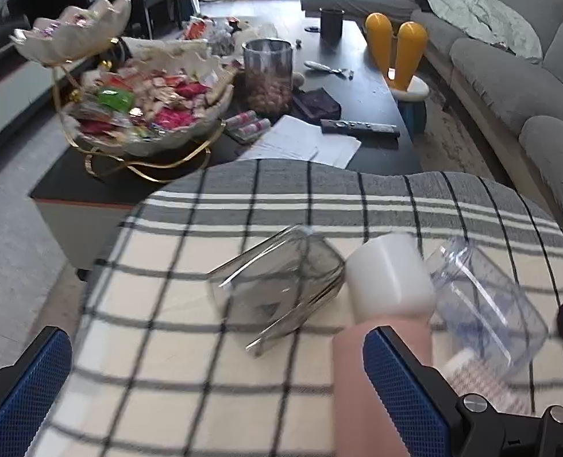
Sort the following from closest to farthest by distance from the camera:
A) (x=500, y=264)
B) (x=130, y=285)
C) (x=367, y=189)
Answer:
(x=130, y=285) → (x=500, y=264) → (x=367, y=189)

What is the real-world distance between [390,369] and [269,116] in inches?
25.03

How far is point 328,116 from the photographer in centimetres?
67.8

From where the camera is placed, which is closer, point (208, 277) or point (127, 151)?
point (208, 277)

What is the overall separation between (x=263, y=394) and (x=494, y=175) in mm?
1401

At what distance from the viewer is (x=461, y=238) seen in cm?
35.2

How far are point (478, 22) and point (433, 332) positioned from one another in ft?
6.227

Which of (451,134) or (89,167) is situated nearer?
(89,167)

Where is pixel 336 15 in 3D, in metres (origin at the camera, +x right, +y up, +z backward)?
(0.231, 0.757, -1.095)

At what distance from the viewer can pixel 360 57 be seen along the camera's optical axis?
991 millimetres

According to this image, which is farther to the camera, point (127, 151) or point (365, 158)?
point (365, 158)

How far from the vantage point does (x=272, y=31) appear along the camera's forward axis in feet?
2.719

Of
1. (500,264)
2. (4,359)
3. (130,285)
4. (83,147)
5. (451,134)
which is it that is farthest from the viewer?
(451,134)

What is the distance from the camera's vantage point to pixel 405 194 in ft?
1.303

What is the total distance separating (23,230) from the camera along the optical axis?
98.5 centimetres

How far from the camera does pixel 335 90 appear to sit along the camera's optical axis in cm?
79.0

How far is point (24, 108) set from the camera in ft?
4.241

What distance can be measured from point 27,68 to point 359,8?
1.968 meters

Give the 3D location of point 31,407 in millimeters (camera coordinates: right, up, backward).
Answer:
(-61, -47, -64)

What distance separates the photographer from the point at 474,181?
16.60 inches

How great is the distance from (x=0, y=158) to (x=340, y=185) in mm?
1679

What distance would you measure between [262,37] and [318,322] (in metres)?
0.774

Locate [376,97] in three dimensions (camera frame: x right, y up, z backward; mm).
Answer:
(232, 304, -776)
